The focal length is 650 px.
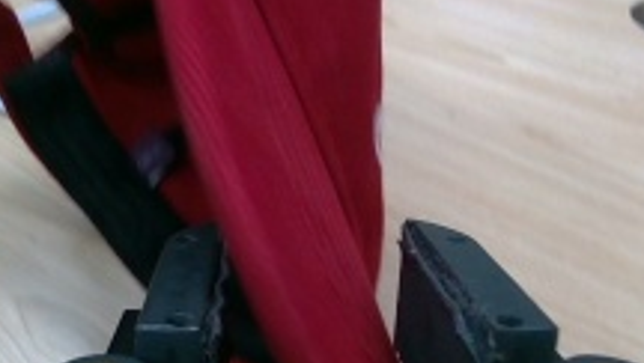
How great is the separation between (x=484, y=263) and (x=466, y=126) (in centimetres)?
25.4

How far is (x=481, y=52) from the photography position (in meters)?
0.39

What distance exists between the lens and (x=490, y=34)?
405 mm

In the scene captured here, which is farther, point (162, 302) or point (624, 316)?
point (624, 316)

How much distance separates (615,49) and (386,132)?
0.15 metres

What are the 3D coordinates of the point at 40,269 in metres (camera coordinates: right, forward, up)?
(-0.119, 0.262, -0.037)

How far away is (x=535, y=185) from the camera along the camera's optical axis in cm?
30.7

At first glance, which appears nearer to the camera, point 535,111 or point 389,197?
point 389,197

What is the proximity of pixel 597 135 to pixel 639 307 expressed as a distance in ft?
0.35

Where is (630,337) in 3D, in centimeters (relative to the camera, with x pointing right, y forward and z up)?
(11.3, 24.6, -5.8)

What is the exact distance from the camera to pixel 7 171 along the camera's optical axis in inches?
12.08

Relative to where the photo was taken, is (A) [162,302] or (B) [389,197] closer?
(A) [162,302]

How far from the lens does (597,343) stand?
244 millimetres

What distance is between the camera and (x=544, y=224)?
0.29 m

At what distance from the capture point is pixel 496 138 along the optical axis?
1.090ft

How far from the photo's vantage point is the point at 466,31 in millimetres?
407

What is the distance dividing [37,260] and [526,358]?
0.788 feet

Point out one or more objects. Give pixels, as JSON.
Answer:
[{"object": "brim", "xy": [284, 144]}]
